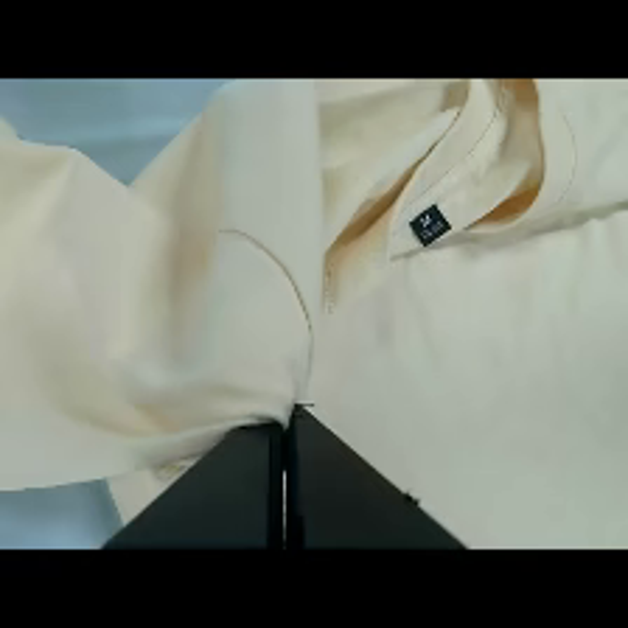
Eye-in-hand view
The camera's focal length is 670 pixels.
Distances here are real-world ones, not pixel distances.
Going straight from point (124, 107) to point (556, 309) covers 25.3 cm.
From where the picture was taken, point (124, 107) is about 26.7 cm away.
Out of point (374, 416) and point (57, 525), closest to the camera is point (57, 525).
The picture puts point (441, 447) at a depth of 35.4 cm.
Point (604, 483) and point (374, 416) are 16.8 cm apart.
